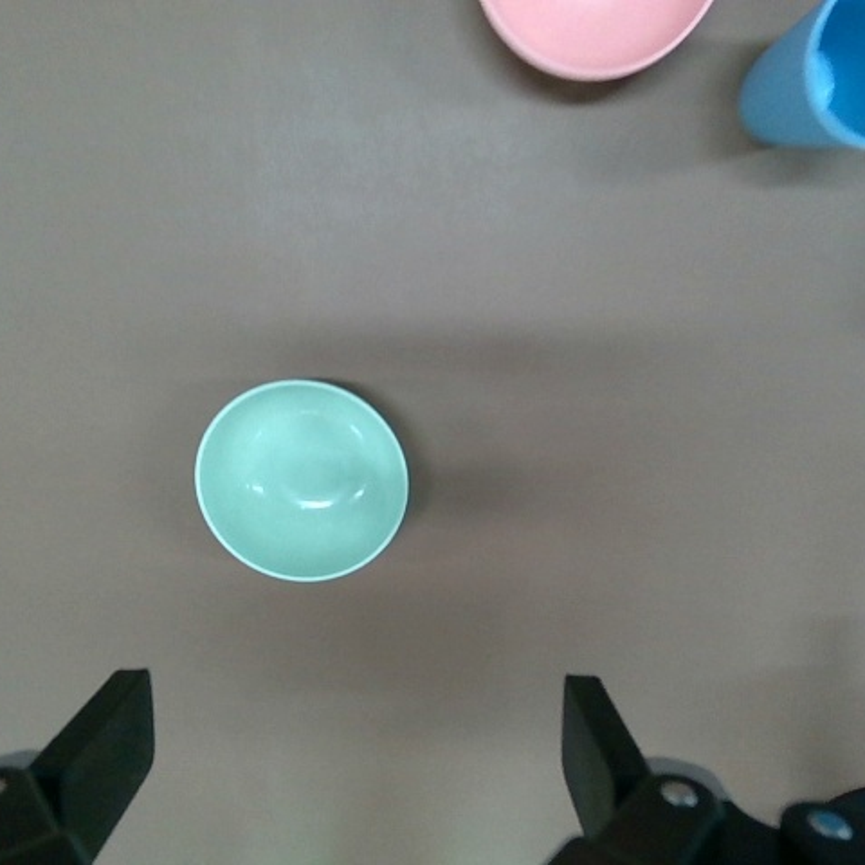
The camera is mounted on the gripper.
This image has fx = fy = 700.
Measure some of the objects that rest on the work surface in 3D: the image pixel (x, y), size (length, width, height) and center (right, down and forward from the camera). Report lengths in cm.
- mint green bowl: [300, 480]; [13.1, 12.8, 4.6]; [-8.6, 2.9, 46.9] cm

